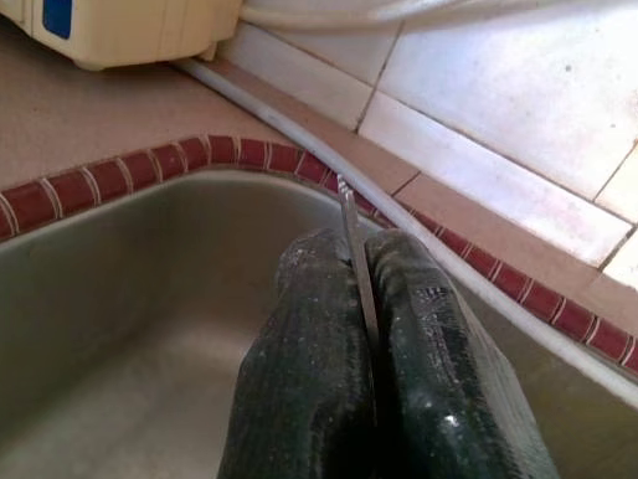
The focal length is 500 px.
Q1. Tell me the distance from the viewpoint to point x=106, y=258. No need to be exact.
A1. 9 inches

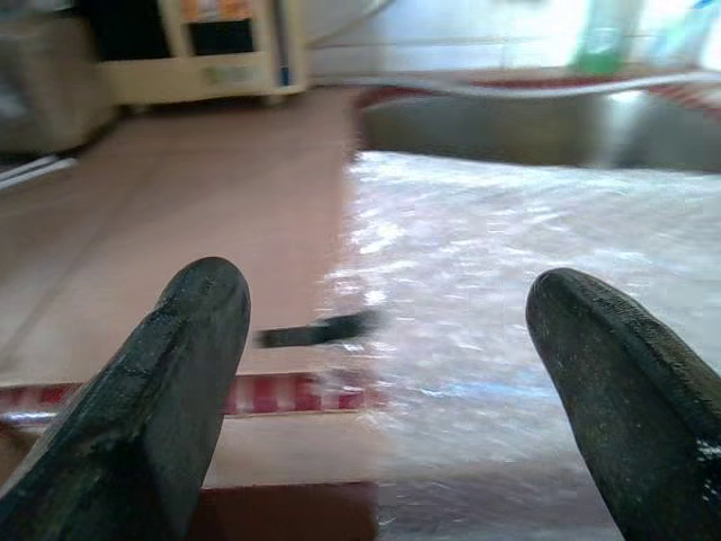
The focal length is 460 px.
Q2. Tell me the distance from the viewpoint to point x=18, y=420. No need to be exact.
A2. 8 inches

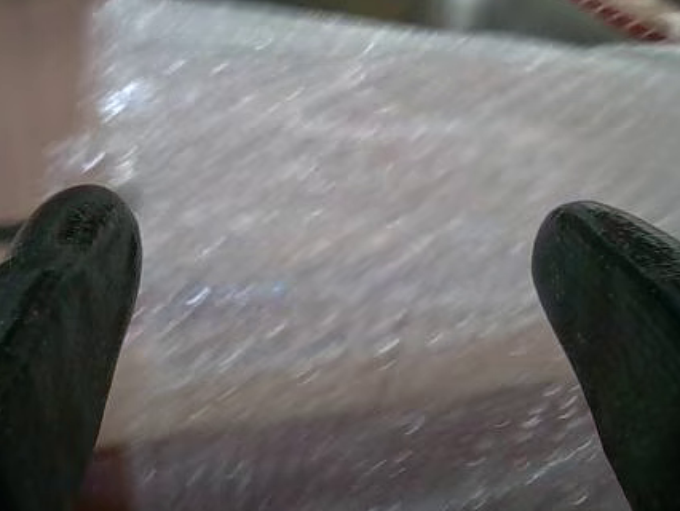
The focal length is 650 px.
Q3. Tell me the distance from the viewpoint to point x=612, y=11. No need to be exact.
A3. 22 inches

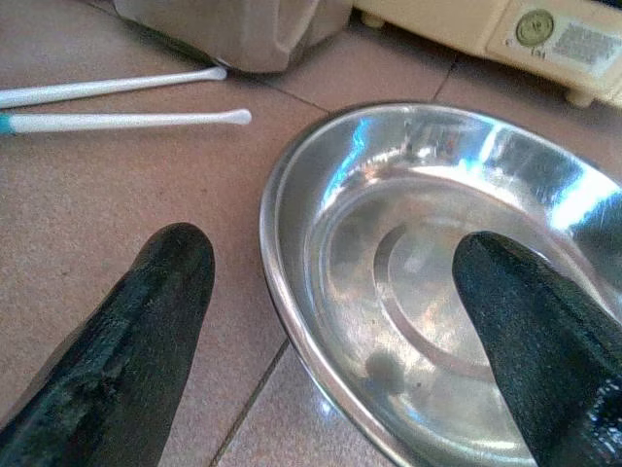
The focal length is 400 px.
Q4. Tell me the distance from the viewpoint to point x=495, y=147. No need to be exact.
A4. 7 inches

